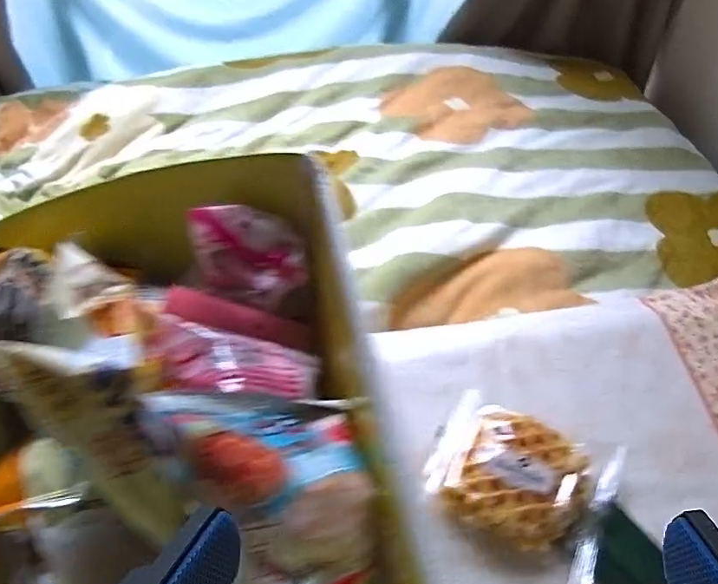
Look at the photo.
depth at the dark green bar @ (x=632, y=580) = 10.7 inches
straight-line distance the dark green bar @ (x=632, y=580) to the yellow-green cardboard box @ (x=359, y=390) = 8.7 inches
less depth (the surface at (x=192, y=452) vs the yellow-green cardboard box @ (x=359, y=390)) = the surface at (x=192, y=452)
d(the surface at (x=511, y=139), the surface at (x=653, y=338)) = 25.5 inches
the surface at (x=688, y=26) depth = 43.6 inches
